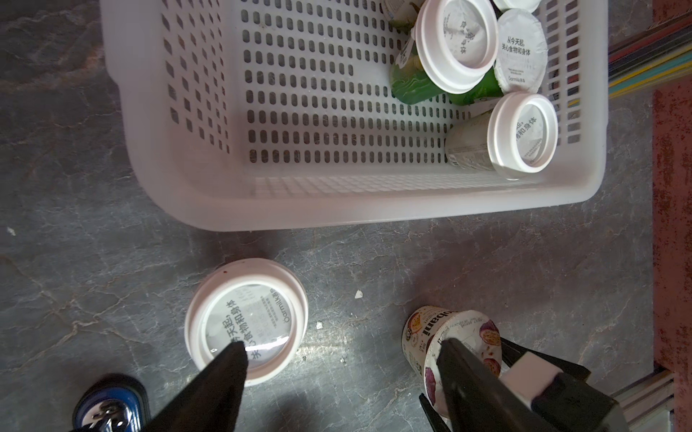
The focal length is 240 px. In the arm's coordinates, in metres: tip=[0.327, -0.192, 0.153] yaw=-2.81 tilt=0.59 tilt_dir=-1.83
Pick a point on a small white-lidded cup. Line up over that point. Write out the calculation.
Small white-lidded cup: pixel (245, 321)
Going straight down, the gripper lands at: (307, 297)
Gap right in the image ≈ -0.038 m
Gap up in the image ≈ -0.011 m
Image right, in the arm's axes = (cos(yaw), sin(yaw)) = (cos(-2.81), sin(-2.81)) = (-0.946, -0.326)
Image up, in the arm's axes = (-sin(yaw), cos(yaw)) = (0.326, -0.946)
Move = gap right * image right + gap up * image up = -0.038 * (-0.946, -0.326) + (-0.011) * (0.326, -0.946) = (0.032, 0.023) m
Target = tip + move = (0.327, -0.192) + (0.032, 0.023) = (0.359, -0.169) m
Distance to move = sqrt(0.032^2 + 0.023^2) = 0.039 m
Lined up before the move (within 0.02 m)? 0.039 >= 0.02, so no
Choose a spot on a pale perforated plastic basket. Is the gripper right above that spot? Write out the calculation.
Pale perforated plastic basket: pixel (337, 209)
Going straight down, the gripper lands at: (307, 297)
Gap right in the image ≈ 0.011 m
Gap up in the image ≈ 0.053 m
Image right, in the arm's axes = (cos(yaw), sin(yaw)) = (cos(-2.81), sin(-2.81)) = (-0.946, -0.326)
Image up, in the arm's axes = (-sin(yaw), cos(yaw)) = (0.326, -0.946)
Move = gap right * image right + gap up * image up = 0.011 * (-0.946, -0.326) + 0.053 * (0.326, -0.946) = (0.007, -0.054) m
Target = tip + move = (0.327, -0.192) + (0.007, -0.054) = (0.334, -0.246) m
Distance to move = sqrt(0.007^2 + (-0.054)^2) = 0.054 m
Lined up (within 0.02 m)? 0.054 >= 0.02, so no
